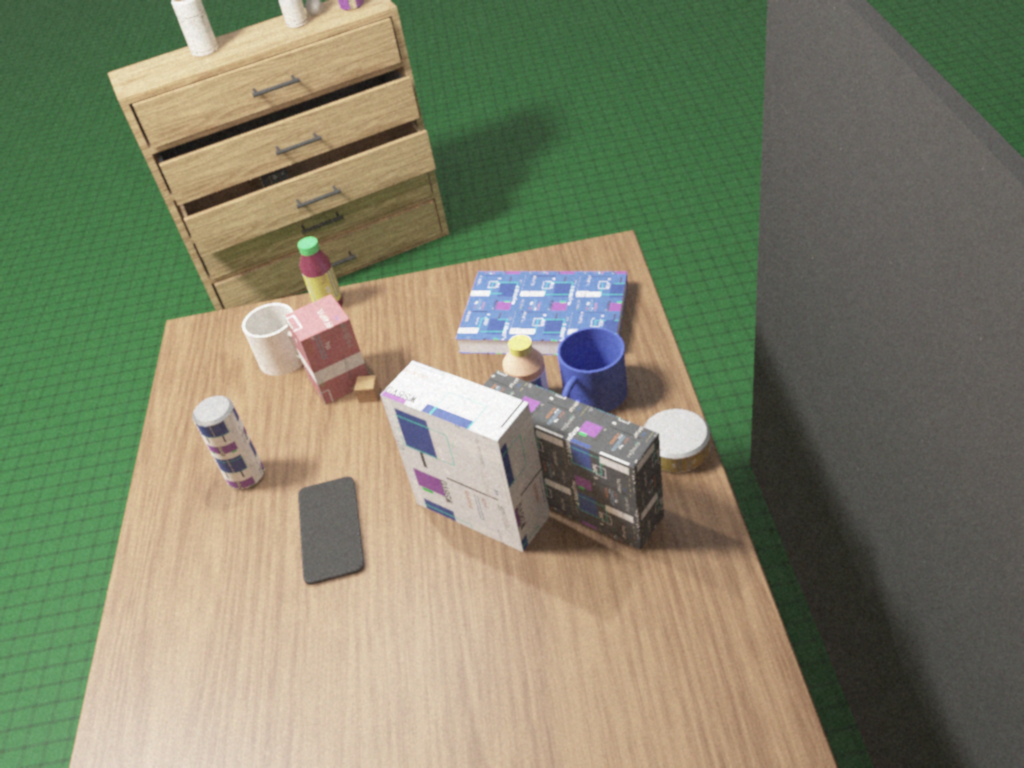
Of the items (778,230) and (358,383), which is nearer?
(358,383)

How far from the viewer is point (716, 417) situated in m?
2.182

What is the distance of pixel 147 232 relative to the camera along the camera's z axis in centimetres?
310.8

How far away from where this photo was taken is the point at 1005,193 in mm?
845

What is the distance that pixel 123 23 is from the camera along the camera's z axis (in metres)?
4.453

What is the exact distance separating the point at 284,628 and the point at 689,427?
0.553 meters

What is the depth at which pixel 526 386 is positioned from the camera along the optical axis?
1.158 metres

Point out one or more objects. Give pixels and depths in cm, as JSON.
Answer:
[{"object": "can", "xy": [228, 442], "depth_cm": 124.7}]

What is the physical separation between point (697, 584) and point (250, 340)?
746 mm

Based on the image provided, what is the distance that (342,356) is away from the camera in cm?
137.4

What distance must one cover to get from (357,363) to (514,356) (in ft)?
0.842

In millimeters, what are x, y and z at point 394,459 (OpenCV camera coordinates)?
(-159, 102, 1311)

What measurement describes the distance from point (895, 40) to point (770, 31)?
39.6 cm

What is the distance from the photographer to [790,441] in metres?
1.710

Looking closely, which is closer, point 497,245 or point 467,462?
point 467,462

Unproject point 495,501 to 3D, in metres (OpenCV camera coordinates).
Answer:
(-0.019, 0.137, 1.124)

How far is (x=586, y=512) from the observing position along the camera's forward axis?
1.164 meters

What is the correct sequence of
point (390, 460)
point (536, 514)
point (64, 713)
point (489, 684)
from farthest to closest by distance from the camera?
point (64, 713)
point (390, 460)
point (536, 514)
point (489, 684)
